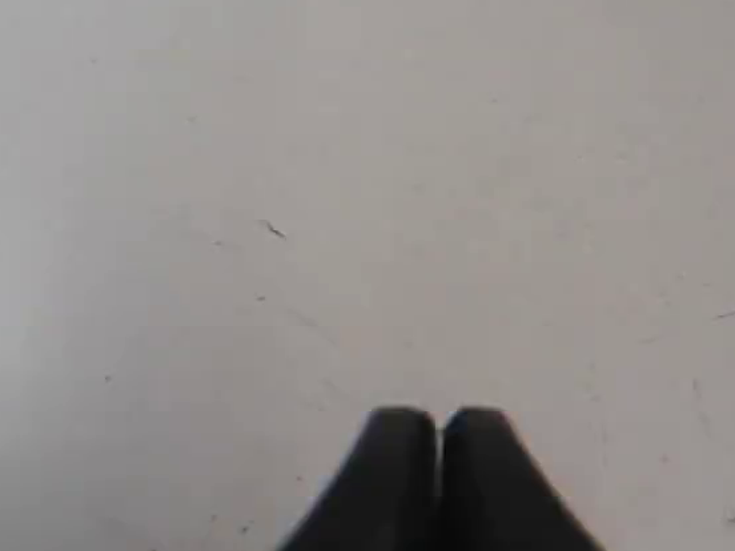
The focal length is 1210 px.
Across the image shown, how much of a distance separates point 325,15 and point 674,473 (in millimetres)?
177

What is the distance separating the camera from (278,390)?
0.323 meters

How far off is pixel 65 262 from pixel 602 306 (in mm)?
149

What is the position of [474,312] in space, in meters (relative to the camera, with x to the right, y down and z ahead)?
(0.029, 0.010, 0.328)

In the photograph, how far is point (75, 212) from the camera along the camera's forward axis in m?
0.354

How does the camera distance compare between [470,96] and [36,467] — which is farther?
[470,96]

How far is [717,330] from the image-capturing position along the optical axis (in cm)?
31.9

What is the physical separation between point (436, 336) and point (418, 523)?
0.232 metres

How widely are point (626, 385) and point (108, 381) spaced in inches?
5.36

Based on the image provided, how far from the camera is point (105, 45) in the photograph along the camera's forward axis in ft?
1.249

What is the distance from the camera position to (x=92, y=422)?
324 mm

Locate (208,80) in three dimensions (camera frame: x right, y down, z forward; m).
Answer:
(-0.048, -0.060, 0.371)

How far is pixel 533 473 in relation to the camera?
10.2 cm

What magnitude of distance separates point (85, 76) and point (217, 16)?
44 mm

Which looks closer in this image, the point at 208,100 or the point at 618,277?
the point at 618,277

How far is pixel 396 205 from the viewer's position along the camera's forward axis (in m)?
0.346

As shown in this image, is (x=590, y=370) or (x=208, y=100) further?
(x=208, y=100)

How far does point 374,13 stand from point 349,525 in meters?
0.304

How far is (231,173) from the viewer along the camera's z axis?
1.165 feet

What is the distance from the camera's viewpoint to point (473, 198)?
34.4 cm

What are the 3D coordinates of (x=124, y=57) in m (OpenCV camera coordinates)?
(-0.075, -0.067, 0.378)
